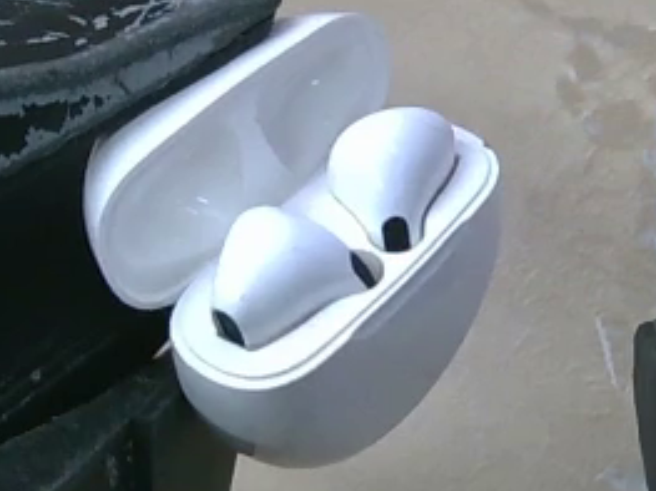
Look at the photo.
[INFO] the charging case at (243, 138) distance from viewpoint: 11 cm.
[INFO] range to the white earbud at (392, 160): 12 cm.
